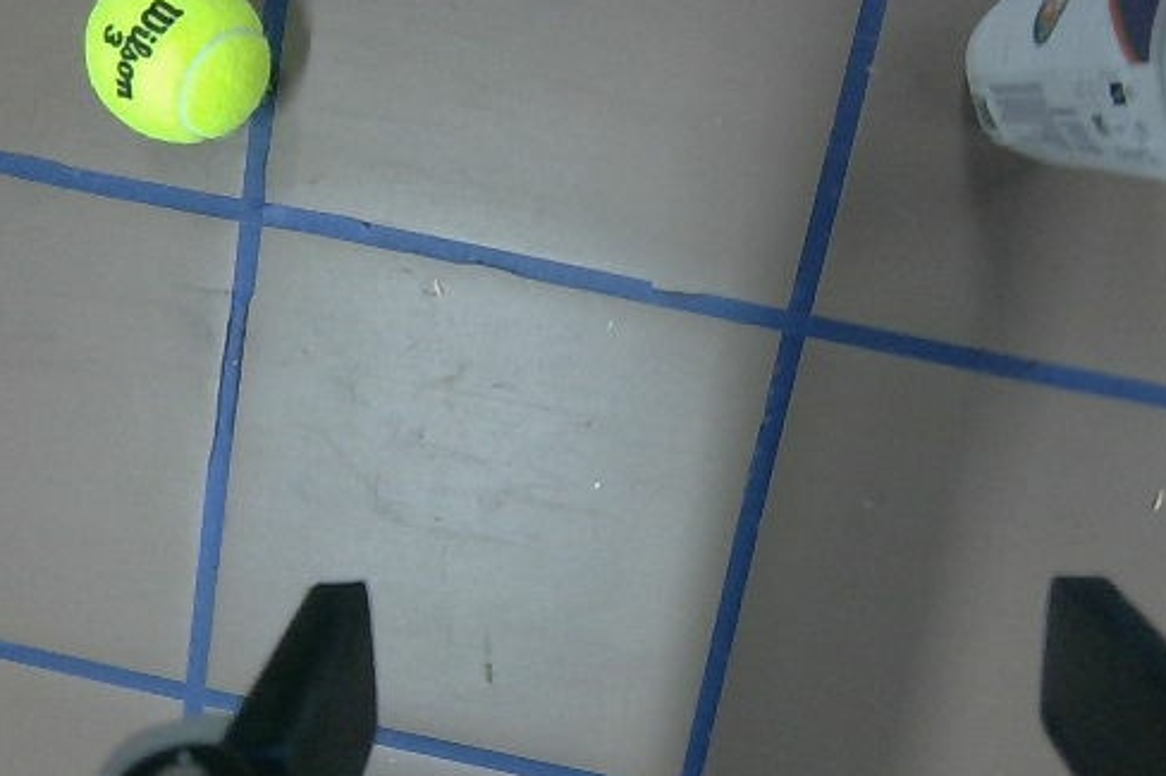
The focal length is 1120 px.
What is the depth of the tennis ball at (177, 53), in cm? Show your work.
Actual size ≈ 6.3 cm
Edges: (87, 53), (268, 53)
Size in pixels = 268 - 87 = 181 px
Distance from the camera = focal length * actual size / size in pixels = 1120 * 6.3 / 181 = 39.0 cm
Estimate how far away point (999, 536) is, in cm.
48.0
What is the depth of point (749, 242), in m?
0.461
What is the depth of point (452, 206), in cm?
46.7
